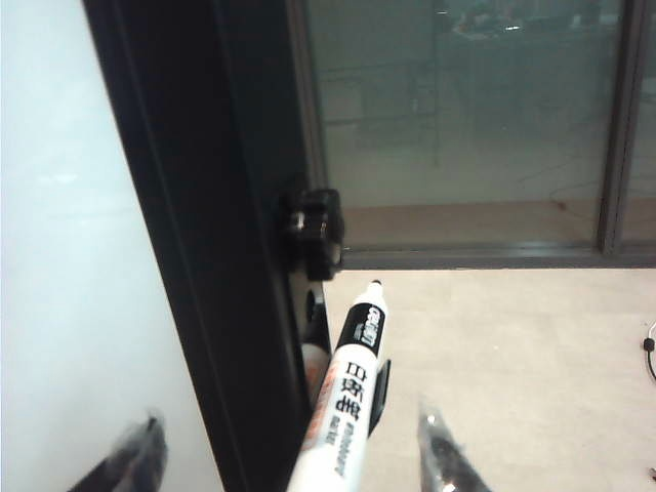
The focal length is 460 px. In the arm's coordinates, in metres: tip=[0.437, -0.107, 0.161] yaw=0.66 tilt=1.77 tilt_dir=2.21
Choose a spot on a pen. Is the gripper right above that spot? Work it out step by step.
Pen: pixel (344, 405)
Going straight down, the gripper lands at: (297, 475)
Error right in the image ≈ 0.011 m
Error up in the image ≈ 0.021 m
Image right, in the arm's axes = (cos(yaw), sin(yaw)) = (cos(0.66), sin(0.66)) = (0.790, 0.613)
Image up, in the arm's axes = (-sin(yaw), cos(yaw)) = (-0.613, 0.790)
Move = error right * image right + error up * image up = 0.011 * (0.790, 0.613) + 0.021 * (-0.613, 0.790) = (-0.004, 0.023) m
Target = tip + move = (0.437, -0.107) + (-0.004, 0.023) = (0.433, -0.084) m
Distance to move = sqrt((-0.004)^2 + 0.023^2) = 0.023 m
Lined up (within 0.02 m)? 0.023 >= 0.02, so no
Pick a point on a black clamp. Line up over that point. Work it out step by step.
Black clamp: pixel (315, 231)
Going straight down, the gripper lands at: (297, 475)
Error right in the image ≈ 0.007 m
Error up in the image ≈ 0.022 m
Image right, in the arm's axes = (cos(yaw), sin(yaw)) = (cos(0.66), sin(0.66)) = (0.790, 0.613)
Image up, in the arm's axes = (-sin(yaw), cos(yaw)) = (-0.613, 0.790)
Move = error right * image right + error up * image up = 0.007 * (0.790, 0.613) + 0.022 * (-0.613, 0.790) = (-0.008, 0.022) m
Target = tip + move = (0.437, -0.107) + (-0.008, 0.022) = (0.429, -0.085) m
Distance to move = sqrt((-0.008)^2 + 0.022^2) = 0.023 m
Lined up before moving (within 0.02 m)? 0.023 >= 0.02, so no
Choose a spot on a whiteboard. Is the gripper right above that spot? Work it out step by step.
Whiteboard: pixel (62, 256)
Going straight down, the gripper lands at: (297, 475)
Error right in the image ≈ -0.064 m
Error up in the image ≈ 0.040 m
Image right, in the arm's axes = (cos(yaw), sin(yaw)) = (cos(0.66), sin(0.66)) = (0.790, 0.613)
Image up, in the arm's axes = (-sin(yaw), cos(yaw)) = (-0.613, 0.790)
Move = error right * image right + error up * image up = -0.064 * (0.790, 0.613) + 0.040 * (-0.613, 0.790) = (-0.075, -0.008) m
Target = tip + move = (0.437, -0.107) + (-0.075, -0.008) = (0.362, -0.115) m
Distance to move = sqrt((-0.075)^2 + (-0.008)^2) = 0.075 m
Lined up (within 0.02 m)? 0.075 >= 0.02, so no
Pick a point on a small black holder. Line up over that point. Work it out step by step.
Small black holder: pixel (378, 395)
Going straight down, the gripper lands at: (297, 475)
Error right in the image ≈ 0.020 m
Error up in the image ≈ 0.031 m
Image right, in the arm's axes = (cos(yaw), sin(yaw)) = (cos(0.66), sin(0.66)) = (0.790, 0.613)
Image up, in the arm's axes = (-sin(yaw), cos(yaw)) = (-0.613, 0.790)
Move = error right * image right + error up * image up = 0.020 * (0.790, 0.613) + 0.031 * (-0.613, 0.790) = (-0.003, 0.037) m
Target = tip + move = (0.437, -0.107) + (-0.003, 0.037) = (0.434, -0.070) m
Distance to move = sqrt((-0.003)^2 + 0.037^2) = 0.037 m
Lined up before moving (within 0.02 m)? 0.037 >= 0.02, so no
